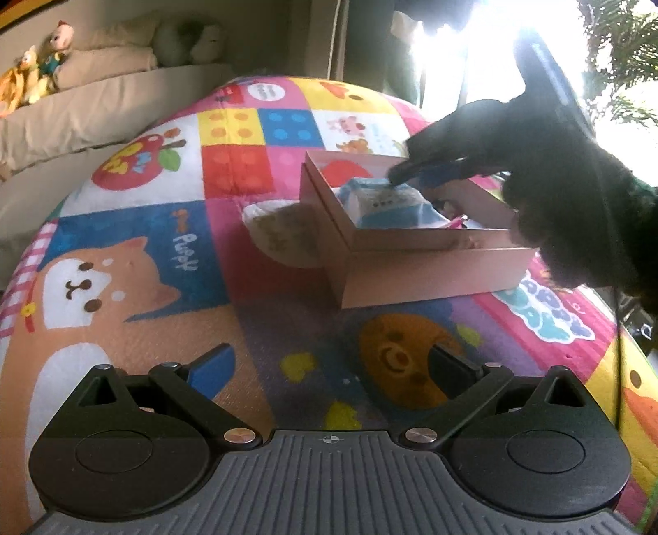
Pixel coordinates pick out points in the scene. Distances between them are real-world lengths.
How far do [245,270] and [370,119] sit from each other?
431 millimetres

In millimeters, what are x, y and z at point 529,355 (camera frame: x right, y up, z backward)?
(164, -68, -206)

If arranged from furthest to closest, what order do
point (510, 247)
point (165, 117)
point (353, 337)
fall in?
1. point (165, 117)
2. point (510, 247)
3. point (353, 337)

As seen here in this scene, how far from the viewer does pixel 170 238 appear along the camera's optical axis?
28.4cm

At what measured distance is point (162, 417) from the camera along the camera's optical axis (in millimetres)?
61

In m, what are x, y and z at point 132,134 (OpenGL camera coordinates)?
(-0.724, 0.506, -0.878)

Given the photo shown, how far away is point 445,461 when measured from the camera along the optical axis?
0.170 feet

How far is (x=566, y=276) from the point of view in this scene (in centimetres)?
14.5

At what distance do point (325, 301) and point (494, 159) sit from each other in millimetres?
159

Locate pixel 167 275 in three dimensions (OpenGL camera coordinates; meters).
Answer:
(-0.138, -0.002, -0.238)

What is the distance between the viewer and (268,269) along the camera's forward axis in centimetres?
26.1

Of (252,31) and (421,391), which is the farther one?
(252,31)

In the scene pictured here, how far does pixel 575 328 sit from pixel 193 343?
0.346 meters

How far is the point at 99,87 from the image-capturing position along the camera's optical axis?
0.741 meters

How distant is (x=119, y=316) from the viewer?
190mm

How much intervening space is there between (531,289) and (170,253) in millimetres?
370

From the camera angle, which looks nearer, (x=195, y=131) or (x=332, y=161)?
(x=332, y=161)

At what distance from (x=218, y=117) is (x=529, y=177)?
1.435ft

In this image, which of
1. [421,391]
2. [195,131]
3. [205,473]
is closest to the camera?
[205,473]

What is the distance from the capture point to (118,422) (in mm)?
55

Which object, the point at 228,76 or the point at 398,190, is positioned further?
the point at 228,76

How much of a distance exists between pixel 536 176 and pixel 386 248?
0.361ft

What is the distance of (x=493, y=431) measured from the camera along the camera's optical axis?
56 millimetres
